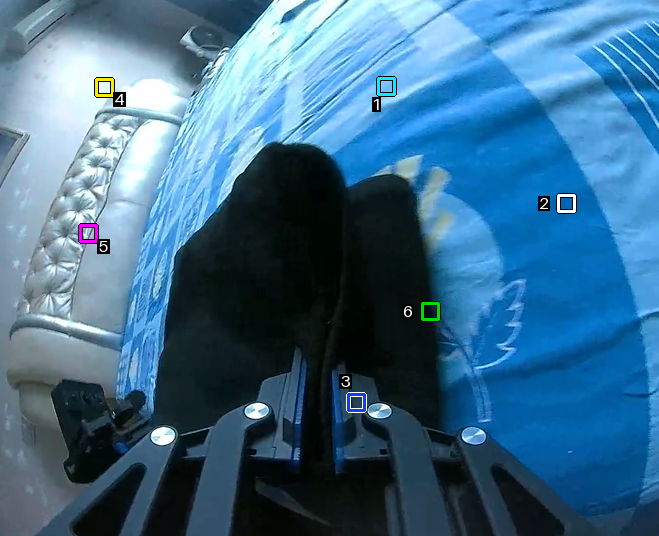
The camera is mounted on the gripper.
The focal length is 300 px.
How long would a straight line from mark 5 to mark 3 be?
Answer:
1525 mm
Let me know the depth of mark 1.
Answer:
205 mm
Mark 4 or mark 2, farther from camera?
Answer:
mark 4
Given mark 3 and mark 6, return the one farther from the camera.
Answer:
mark 6
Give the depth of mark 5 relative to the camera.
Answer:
1085 mm
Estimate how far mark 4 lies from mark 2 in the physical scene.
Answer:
2600 mm
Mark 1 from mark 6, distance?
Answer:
181 mm
